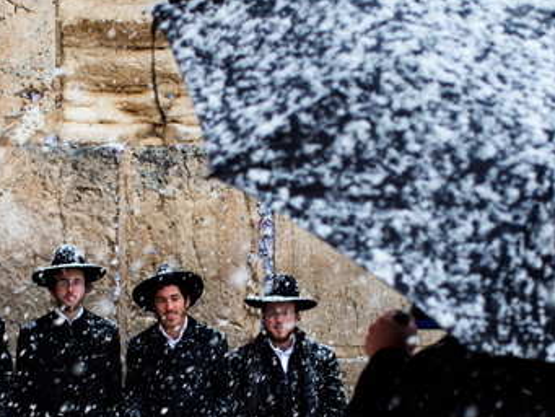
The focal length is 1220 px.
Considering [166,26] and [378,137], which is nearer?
[378,137]

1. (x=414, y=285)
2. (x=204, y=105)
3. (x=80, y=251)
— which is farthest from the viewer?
(x=80, y=251)

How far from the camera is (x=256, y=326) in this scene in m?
6.45

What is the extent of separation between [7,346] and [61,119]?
1314 millimetres

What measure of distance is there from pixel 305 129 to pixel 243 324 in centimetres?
463

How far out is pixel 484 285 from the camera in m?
1.74

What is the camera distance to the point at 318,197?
181cm

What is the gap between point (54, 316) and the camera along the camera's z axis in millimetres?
5874

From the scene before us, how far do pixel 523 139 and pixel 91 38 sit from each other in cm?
510

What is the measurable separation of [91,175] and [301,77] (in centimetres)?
457

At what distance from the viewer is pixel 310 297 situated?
6.45 metres

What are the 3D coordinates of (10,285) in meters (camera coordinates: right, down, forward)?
(-1.40, 0.40, 6.31)

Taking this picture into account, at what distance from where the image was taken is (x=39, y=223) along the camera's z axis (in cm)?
633

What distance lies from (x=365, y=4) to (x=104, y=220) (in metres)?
4.54

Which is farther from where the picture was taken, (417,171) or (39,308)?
(39,308)

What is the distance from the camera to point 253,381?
5846 millimetres

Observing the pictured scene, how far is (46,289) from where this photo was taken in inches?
250

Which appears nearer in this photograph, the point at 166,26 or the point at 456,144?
the point at 456,144

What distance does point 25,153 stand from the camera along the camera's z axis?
6355 millimetres

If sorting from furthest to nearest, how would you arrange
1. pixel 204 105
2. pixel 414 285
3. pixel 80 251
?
pixel 80 251
pixel 204 105
pixel 414 285

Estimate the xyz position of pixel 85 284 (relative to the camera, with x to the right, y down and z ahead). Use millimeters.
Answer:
(-956, 376, 6030)

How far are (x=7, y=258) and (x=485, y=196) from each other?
190 inches

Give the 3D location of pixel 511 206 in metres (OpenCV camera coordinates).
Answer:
(0.34, 0.00, 1.78)
